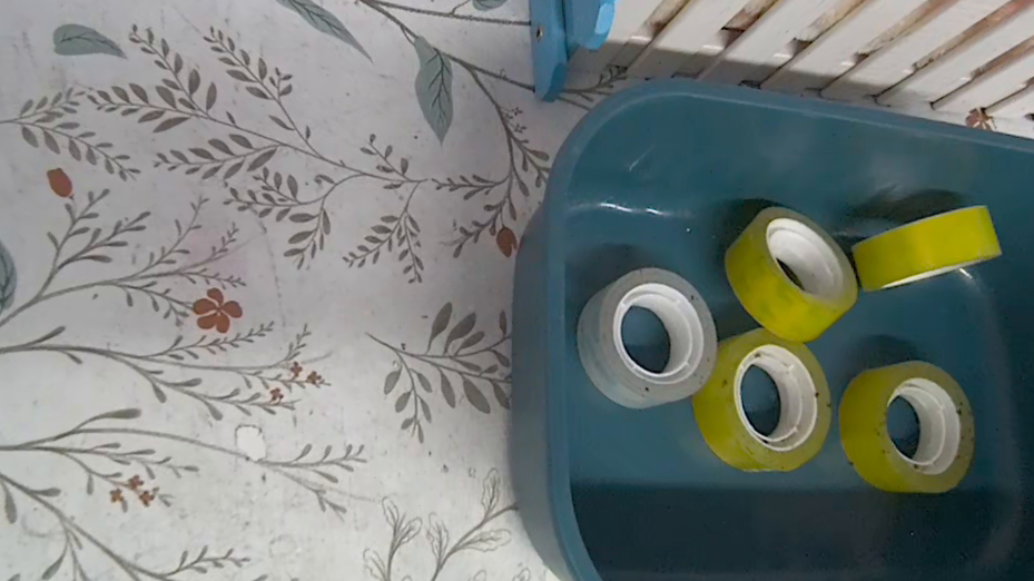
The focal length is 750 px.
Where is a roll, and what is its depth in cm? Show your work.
Position in the image: (649, 288)
Edges: (632, 271), (659, 403)
Apparent span = sqrt((659 - 632)**2 + (403 - 271)**2) = 135 px
Actual span ~ 4.6 cm
Distance from the camera = focal length * actual span / apparent span = 750 * 4.6 / 135 = 25.6 cm
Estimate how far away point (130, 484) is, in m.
0.23
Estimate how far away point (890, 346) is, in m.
0.32
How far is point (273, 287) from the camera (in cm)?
25.7
